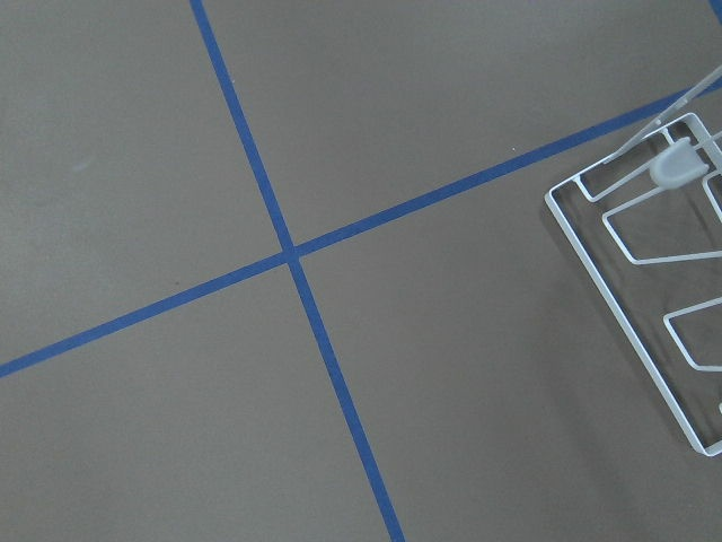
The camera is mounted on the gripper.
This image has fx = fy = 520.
Give the 3D distance separating the point at column 657, row 360 and the point at column 275, row 190.

33.1 cm

Give the 3D distance separating the point at column 591, row 116 and the point at column 51, row 164.

46.5 cm

Give the 3D distance separating the point at column 607, row 299 and the point at column 238, row 332.

29.5 cm

Depth to the point at column 254, row 403, please.

42.4 cm

Find the depth of the point at column 51, row 164.

46.3 cm

